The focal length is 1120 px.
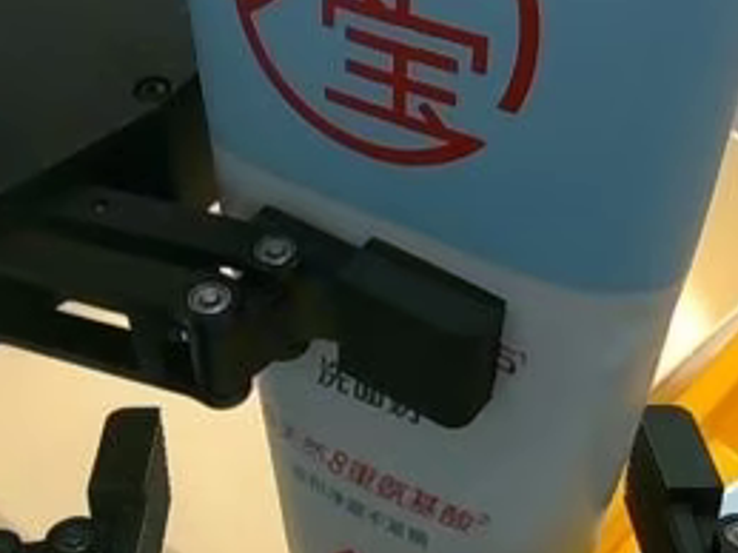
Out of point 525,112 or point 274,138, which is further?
point 274,138

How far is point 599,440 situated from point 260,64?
7.1cm

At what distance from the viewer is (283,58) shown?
0.453ft

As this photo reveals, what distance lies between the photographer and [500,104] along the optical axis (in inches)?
4.46

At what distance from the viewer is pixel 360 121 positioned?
0.457 feet

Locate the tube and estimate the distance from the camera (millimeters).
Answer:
[468, 104], 115 millimeters

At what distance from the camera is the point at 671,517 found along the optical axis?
157 mm

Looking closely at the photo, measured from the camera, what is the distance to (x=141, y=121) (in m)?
0.144

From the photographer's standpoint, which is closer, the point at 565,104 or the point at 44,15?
the point at 565,104

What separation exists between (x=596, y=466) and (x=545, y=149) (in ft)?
0.211

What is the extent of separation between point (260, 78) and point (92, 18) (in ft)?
0.103

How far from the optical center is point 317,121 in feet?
0.455

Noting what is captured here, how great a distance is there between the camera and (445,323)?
5.49 inches

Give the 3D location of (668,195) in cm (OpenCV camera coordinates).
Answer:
(3.1, -0.9, 11.8)

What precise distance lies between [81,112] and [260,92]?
2.5cm

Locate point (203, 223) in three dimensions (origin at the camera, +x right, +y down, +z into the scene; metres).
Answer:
(-0.021, -0.007, 0.140)

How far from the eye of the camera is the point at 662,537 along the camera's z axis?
160 mm
